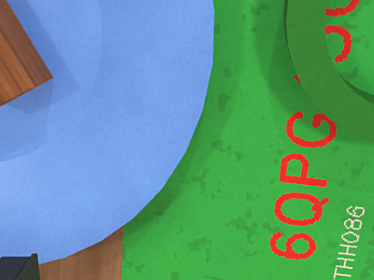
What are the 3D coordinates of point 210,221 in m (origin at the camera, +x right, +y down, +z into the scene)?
(0.012, 0.041, 0.260)

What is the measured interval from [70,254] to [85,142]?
0.055 m

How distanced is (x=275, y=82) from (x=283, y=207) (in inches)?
2.49

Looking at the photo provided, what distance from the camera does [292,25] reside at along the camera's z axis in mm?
201

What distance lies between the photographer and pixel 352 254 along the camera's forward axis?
0.256 meters

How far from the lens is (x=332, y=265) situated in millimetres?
260

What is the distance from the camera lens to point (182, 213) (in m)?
0.261

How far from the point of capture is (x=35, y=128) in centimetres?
25.2

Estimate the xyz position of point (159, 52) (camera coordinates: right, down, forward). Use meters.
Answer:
(-0.012, -0.038, 0.222)

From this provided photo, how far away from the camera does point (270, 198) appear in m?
0.252

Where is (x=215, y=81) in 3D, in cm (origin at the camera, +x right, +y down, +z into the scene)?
(1.3, -2.7, 23.6)

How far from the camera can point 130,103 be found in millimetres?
234

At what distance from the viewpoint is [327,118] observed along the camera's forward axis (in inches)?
9.26

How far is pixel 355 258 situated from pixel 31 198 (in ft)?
0.539

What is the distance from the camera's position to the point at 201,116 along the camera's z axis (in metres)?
0.243

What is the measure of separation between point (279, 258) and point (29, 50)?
157 millimetres

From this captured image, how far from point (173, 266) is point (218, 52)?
0.378 feet

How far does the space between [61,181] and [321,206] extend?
12.7 centimetres
